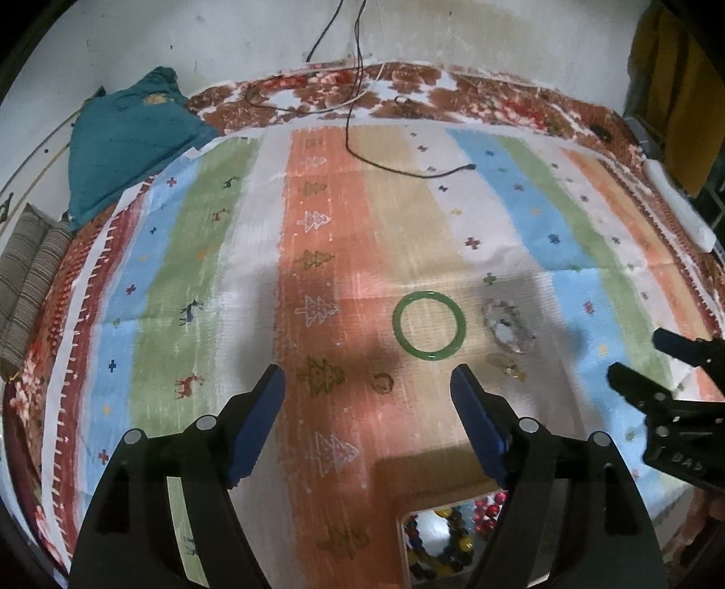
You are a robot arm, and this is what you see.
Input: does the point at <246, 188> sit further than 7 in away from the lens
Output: yes
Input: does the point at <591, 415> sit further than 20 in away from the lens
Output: no
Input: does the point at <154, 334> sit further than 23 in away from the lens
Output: no
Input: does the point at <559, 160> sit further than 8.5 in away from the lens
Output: yes
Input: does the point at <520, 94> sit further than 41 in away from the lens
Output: no
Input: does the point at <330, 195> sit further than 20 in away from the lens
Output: no
